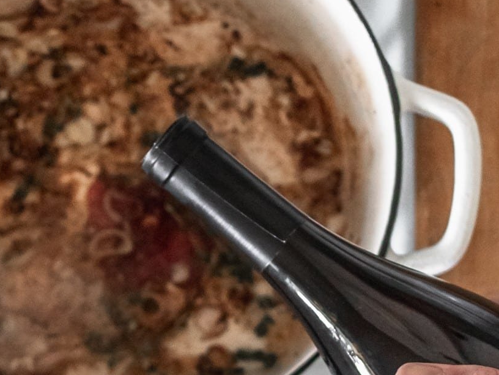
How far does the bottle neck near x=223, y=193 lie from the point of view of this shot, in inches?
About 23.3in.
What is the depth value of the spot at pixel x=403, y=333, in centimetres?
That's 66.1cm.
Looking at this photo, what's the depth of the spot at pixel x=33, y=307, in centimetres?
Close to 72.8cm.
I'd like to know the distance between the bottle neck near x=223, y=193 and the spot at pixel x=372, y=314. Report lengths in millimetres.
Around 113mm, point to point.
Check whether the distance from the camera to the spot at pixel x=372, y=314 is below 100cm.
Yes.
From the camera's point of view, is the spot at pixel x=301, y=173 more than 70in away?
No.
